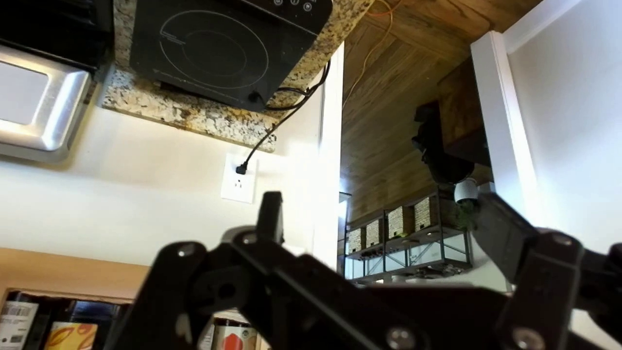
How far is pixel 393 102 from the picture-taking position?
8.099ft

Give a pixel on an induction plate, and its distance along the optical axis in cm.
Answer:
[214, 54], 69.3 cm

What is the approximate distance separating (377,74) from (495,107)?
0.759 metres

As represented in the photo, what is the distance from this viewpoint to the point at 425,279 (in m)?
3.968

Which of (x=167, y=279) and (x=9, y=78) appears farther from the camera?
(x=9, y=78)

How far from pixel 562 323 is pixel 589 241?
1.552 metres

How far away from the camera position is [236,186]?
892 millimetres

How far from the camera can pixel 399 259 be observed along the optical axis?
14.054 ft

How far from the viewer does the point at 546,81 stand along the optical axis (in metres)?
1.585

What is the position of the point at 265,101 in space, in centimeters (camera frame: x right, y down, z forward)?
(-11.4, -17.6, 84.0)

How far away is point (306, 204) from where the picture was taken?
96.7 centimetres

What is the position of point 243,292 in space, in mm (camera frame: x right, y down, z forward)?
(-23, 38, 117)

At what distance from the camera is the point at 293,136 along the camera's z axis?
102.9 centimetres

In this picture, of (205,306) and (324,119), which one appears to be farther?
(324,119)

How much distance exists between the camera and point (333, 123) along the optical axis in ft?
3.636

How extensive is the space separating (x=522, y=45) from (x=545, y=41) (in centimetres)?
12.6

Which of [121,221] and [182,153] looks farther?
[182,153]

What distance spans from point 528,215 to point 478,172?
176.7cm
